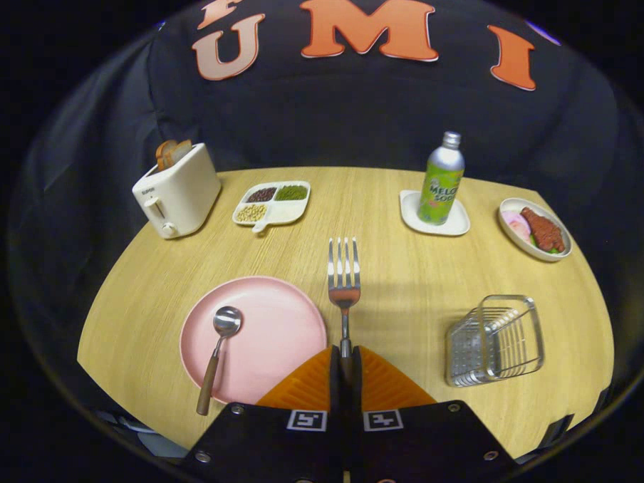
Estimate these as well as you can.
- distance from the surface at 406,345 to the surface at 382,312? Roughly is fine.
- 7 centimeters
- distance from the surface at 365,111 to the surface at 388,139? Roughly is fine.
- 12 centimeters
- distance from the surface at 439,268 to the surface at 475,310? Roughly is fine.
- 15 centimeters
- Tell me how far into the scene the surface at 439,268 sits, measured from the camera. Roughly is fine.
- 35 centimeters
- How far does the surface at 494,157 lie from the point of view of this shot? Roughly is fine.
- 53 centimeters
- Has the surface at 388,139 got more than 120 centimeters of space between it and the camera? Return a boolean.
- false
